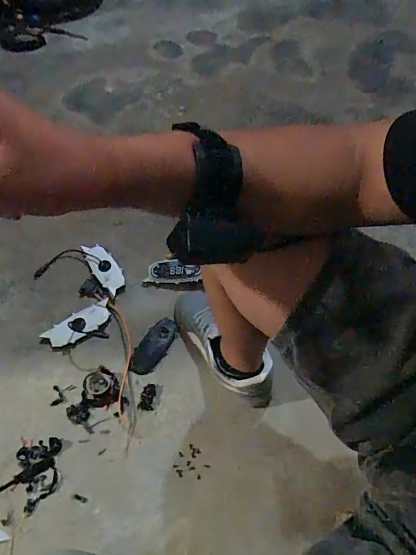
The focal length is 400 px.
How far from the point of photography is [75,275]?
3.008 ft

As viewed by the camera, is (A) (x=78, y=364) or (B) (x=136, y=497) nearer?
(B) (x=136, y=497)

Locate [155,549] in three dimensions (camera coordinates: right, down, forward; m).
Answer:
(-0.087, 0.447, 0.663)

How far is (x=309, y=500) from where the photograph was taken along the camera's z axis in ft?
2.306

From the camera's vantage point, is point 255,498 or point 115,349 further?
point 115,349

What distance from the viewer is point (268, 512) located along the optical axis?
2.295ft

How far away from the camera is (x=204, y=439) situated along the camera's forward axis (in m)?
0.756

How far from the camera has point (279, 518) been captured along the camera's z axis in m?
0.694

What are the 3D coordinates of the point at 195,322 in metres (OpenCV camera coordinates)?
(-0.025, 0.090, 0.801)

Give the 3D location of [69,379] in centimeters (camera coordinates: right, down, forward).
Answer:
(-27.6, 20.3, 80.0)

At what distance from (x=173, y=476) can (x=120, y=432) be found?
126 mm

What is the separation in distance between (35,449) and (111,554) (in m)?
0.222

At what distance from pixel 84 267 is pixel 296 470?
60.8 cm

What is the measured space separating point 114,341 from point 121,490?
275mm

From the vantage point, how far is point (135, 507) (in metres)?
0.696

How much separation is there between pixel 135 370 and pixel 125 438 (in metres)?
0.130

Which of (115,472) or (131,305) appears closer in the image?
(115,472)

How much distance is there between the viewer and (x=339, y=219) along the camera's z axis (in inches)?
13.46

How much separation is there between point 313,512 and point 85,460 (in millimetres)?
411

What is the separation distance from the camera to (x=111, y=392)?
2.565ft

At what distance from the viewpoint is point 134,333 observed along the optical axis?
84.6cm
